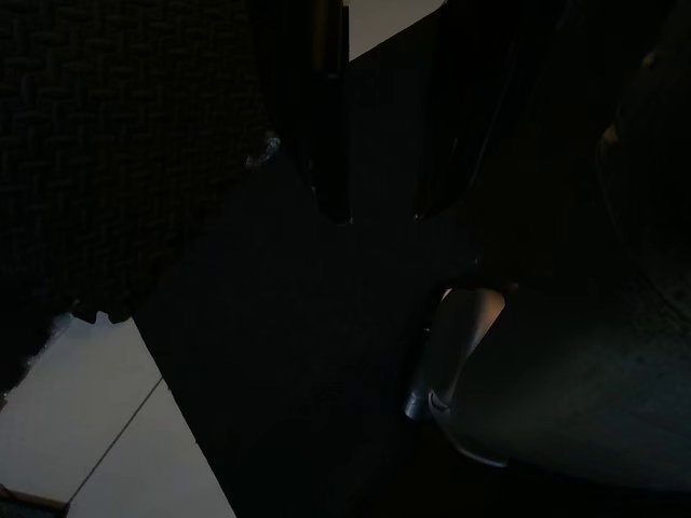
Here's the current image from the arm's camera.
Prompt: What's the camera's distance to the spot at pixel (340, 343)?
1) 13.4 centimetres
2) 57.6 centimetres
3) 35.4 centimetres
4) 21.8 centimetres
Response: 2

Prompt: Give me the depth of the spot at pixel (293, 421).
1) 55.1 centimetres
2) 79.7 centimetres
3) 26.3 centimetres
4) 38.1 centimetres
Response: 1

Prompt: Please report the distance between the lens and the spot at pixel (287, 283).
1) 60.8 centimetres
2) 38.9 centimetres
3) 24.9 centimetres
Response: 1

